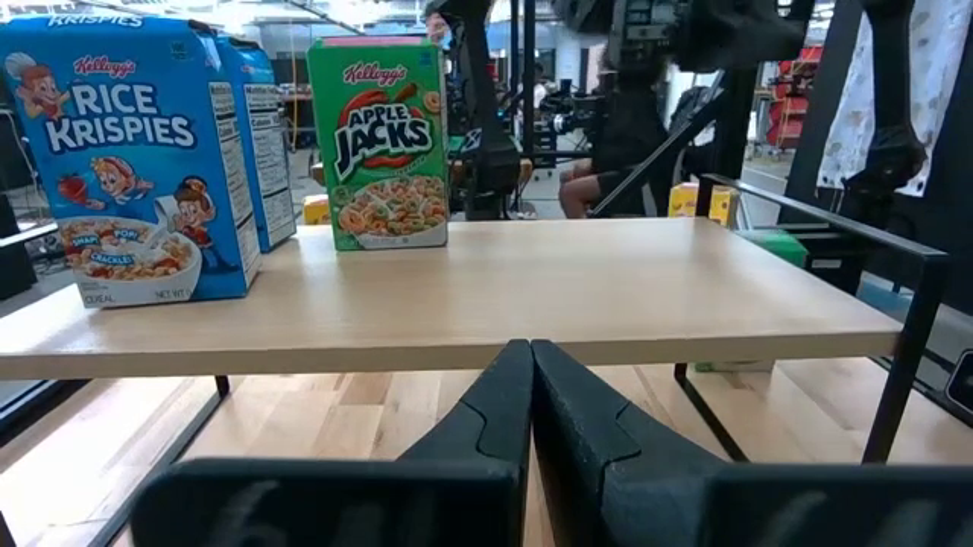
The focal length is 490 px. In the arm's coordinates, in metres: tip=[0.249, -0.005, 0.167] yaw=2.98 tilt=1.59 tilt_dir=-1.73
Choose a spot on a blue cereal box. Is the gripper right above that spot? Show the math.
Blue cereal box: at (116, 78)
Where the gripper would land: (535, 501)
Gap right in the image: about -0.163 m
Gap up in the image: about 0.117 m
Image right, in the arm's axes = (cos(yaw), sin(yaw)) = (cos(2.98), sin(2.98)) = (-0.987, 0.161)
Image up, in the arm's axes = (-sin(yaw), cos(yaw)) = (-0.161, -0.987)
Move = gap right * image right + gap up * image up = -0.163 * (-0.987, 0.161) + 0.117 * (-0.161, -0.987) = (0.142, -0.142) m
Target = tip + move = (0.249, -0.005) + (0.142, -0.142) = (0.391, -0.147) m
Length of the move = sqrt(0.142^2 + (-0.142)^2) = 0.201 m
Lined up (within 0.02 m)? 0.201 >= 0.02, so no
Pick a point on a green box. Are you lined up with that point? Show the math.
Green box: at (376, 75)
Where the gripper would land: (535, 501)
Gap right in the image: about -0.074 m
Gap up in the image: about 0.197 m
Image right, in the arm's axes = (cos(yaw), sin(yaw)) = (cos(2.98), sin(2.98)) = (-0.987, 0.161)
Image up, in the arm's axes = (-sin(yaw), cos(yaw)) = (-0.161, -0.987)
Move = gap right * image right + gap up * image up = -0.074 * (-0.987, 0.161) + 0.197 * (-0.161, -0.987) = (0.041, -0.206) m
Target = tip + move = (0.249, -0.005) + (0.041, -0.206) = (0.290, -0.211) m
Length of the move = sqrt(0.041^2 + (-0.206)^2) = 0.210 m
Lined up (within 0.02 m)? 0.210 >= 0.02, so no
